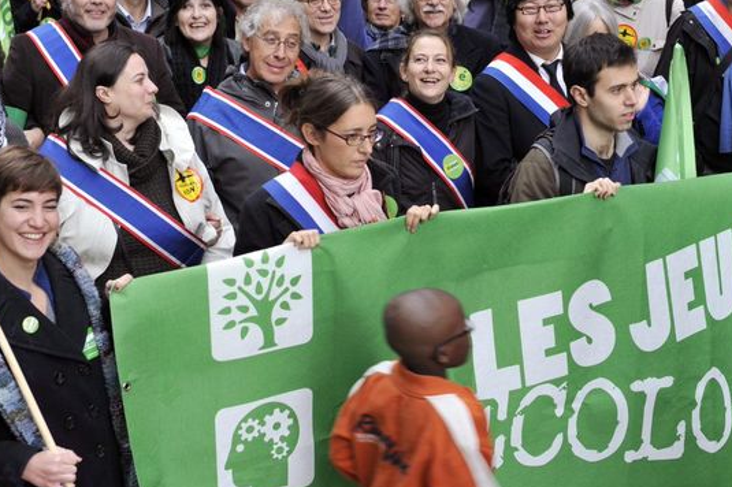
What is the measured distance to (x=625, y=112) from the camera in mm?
5764

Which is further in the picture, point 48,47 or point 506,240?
point 48,47

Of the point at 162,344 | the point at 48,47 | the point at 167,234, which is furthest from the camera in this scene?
the point at 48,47

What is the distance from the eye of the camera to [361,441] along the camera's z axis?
434 centimetres

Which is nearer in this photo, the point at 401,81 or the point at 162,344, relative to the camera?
the point at 162,344

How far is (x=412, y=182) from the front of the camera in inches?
253

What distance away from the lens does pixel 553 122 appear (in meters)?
6.03

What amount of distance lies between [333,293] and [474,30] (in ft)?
10.9

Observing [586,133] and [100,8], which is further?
[100,8]

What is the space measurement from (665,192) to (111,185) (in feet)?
6.26

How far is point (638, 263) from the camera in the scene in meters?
5.38

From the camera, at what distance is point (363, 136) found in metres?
5.32

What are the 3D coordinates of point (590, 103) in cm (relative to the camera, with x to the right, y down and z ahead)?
(82, -51, 577)

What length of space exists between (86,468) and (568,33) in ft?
12.4

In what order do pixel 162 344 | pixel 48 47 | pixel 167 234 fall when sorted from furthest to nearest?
1. pixel 48 47
2. pixel 167 234
3. pixel 162 344

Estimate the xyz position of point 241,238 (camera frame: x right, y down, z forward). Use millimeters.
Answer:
(-419, -16, 5328)

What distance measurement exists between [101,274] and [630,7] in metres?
3.92

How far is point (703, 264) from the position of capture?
216 inches

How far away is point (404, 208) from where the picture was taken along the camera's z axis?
20.2ft

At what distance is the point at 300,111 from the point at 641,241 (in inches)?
49.0

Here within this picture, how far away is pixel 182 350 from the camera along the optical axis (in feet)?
15.5

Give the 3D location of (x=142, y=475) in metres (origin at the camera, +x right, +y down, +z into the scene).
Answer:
(-0.66, 0.68, 4.67)

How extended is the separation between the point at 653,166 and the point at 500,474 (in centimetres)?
147
